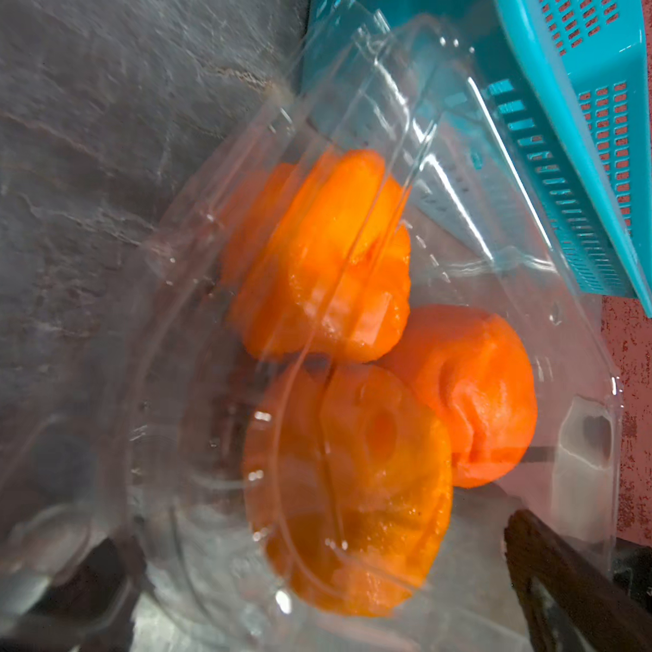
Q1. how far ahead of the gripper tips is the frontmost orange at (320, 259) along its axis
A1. 5.2 cm

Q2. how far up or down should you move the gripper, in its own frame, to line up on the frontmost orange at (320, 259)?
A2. up: 5.2 cm

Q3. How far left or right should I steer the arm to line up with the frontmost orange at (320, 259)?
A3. left: 0.3 cm

